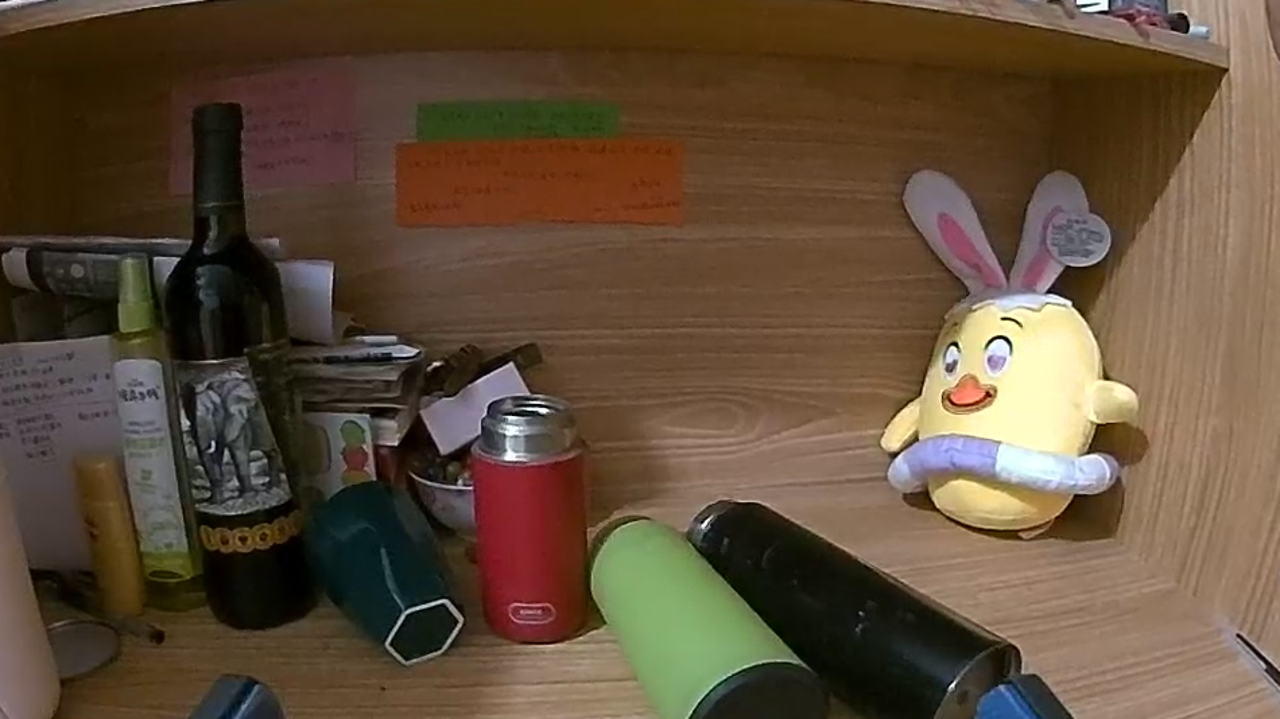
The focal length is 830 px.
Suppose a robot drags the dark teal hexagonal cup near (387,571) a little to the right. Relative to the image, is that away from the centre or toward the centre?

toward the centre

Suppose the red flask is rotated so it points at the black cup near (854,629). Does it then point right or left in the camera's view?

right

If the red flask were pushed toward the right edge of the photo, would it get horizontally farther from the yellow chick plush?

no

Suppose the wine bottle near (233,384) and the green cup near (708,651) trade spots. Would the wine bottle near (233,384) then be the one farther left in the image?

no

